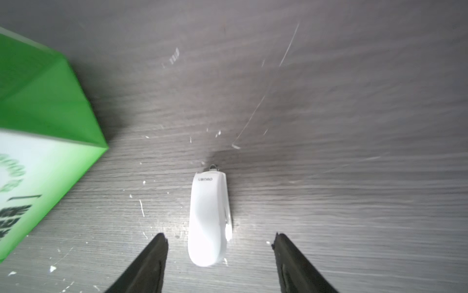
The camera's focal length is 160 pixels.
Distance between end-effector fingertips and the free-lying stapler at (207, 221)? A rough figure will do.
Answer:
Roughly 2 centimetres
